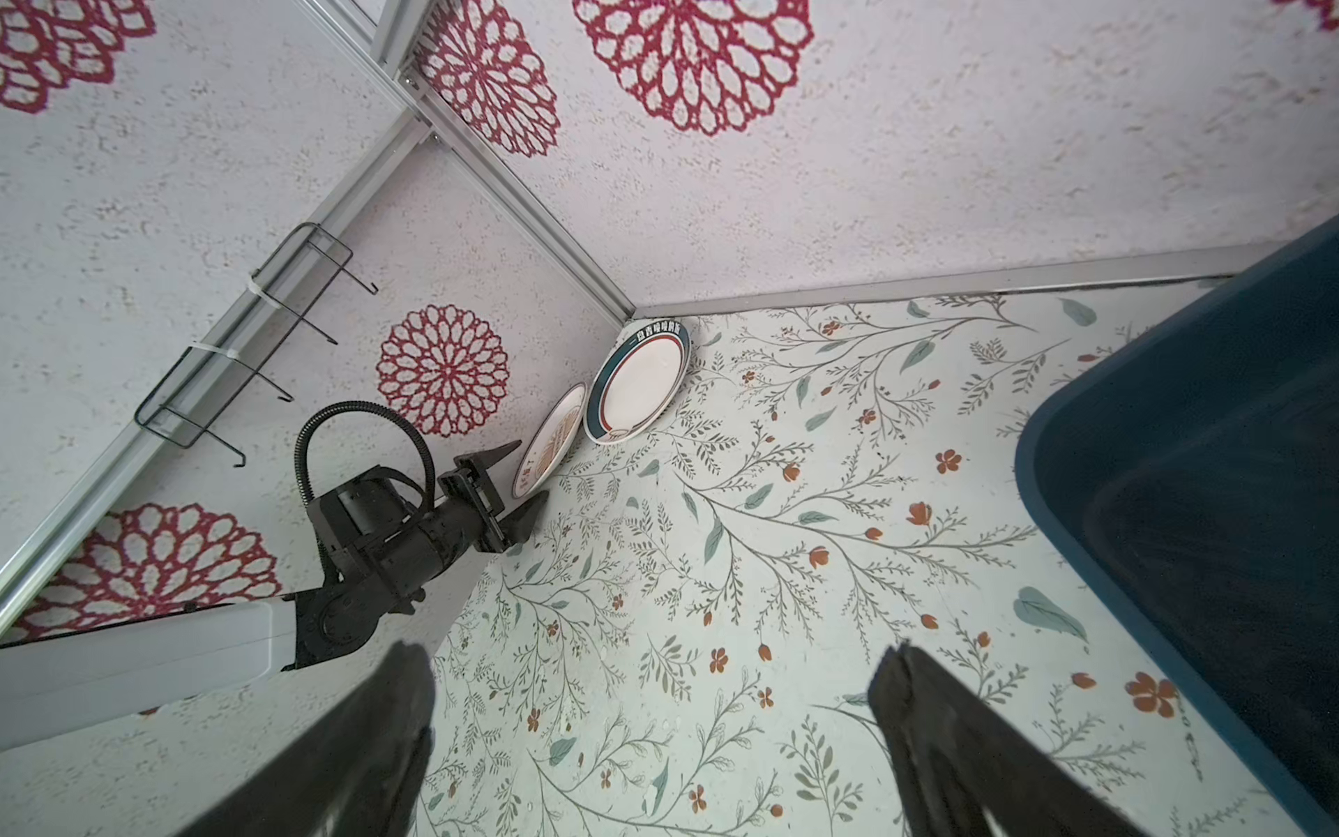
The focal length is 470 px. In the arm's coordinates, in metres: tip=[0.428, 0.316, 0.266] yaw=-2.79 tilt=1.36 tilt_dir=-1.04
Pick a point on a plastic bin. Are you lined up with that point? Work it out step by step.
Plastic bin: pixel (1178, 460)
Going straight down, the gripper lands at: (976, 826)
Offset right in the image ≈ 0.158 m
Offset up in the image ≈ 0.119 m
Image right, in the arm's axes = (cos(yaw), sin(yaw)) = (cos(-2.79), sin(-2.79)) = (-0.939, -0.344)
Image up, in the arm's axes = (-sin(yaw), cos(yaw)) = (0.344, -0.939)
Move = offset right · image right + offset up · image up = 0.158 · (-0.939, -0.344) + 0.119 · (0.344, -0.939) = (-0.107, -0.166) m
Goal = tip + move = (0.428, 0.316) + (-0.107, -0.166) = (0.321, 0.150) m
Length of the move = √((-0.107)² + (-0.166)²) = 0.197 m
Lined up (within 0.02 m)? 0.197 ≥ 0.02, so no
